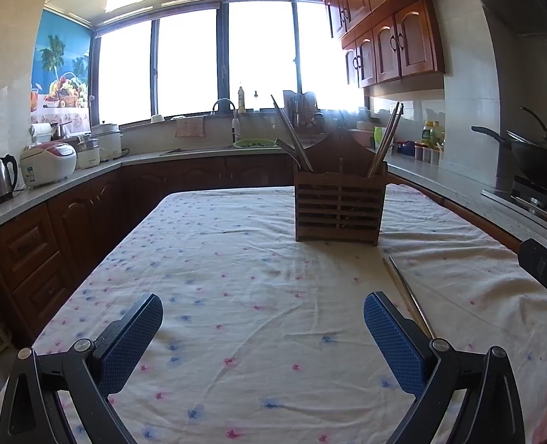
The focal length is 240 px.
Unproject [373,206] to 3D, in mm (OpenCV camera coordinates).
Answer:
(155, -24, 358)

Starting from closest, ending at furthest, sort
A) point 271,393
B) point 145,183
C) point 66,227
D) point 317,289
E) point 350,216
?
point 271,393
point 317,289
point 350,216
point 66,227
point 145,183

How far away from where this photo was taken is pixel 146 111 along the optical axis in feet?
6.07

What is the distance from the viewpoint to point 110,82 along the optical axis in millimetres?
1676

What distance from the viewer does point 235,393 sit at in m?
0.15

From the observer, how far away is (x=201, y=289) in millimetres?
277

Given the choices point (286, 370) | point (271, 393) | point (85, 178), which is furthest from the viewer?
point (85, 178)

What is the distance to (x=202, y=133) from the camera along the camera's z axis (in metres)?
1.80

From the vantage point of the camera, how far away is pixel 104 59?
5.140ft

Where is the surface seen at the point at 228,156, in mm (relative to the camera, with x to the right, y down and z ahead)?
(-264, -388, 1390)

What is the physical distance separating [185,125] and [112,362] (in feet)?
6.57

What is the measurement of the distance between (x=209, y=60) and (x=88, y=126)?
1.29 meters

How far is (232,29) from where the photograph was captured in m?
1.67

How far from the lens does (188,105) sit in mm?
1899

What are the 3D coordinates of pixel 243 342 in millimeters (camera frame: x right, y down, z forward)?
(-27, 110, 205)

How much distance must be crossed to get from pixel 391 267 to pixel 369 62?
1616mm

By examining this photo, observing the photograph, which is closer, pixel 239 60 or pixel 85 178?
pixel 85 178

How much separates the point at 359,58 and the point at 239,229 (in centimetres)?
173.7

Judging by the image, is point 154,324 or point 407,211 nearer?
point 154,324

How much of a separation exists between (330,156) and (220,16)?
7.155 feet

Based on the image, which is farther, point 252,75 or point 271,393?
point 252,75

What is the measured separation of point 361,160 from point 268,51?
1.98m

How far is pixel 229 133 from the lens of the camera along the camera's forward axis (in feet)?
5.95
